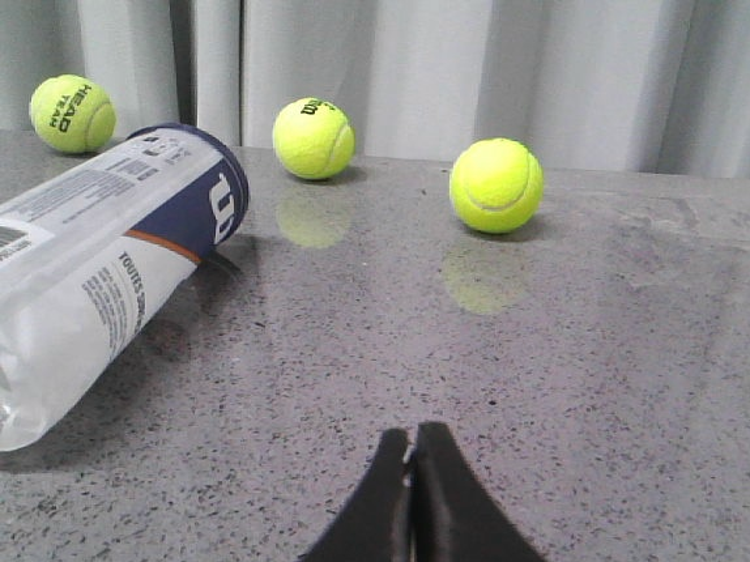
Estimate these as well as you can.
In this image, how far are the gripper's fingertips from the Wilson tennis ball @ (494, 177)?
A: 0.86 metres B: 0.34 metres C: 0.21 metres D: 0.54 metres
B
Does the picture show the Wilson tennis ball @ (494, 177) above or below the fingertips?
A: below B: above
B
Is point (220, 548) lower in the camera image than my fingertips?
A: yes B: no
A
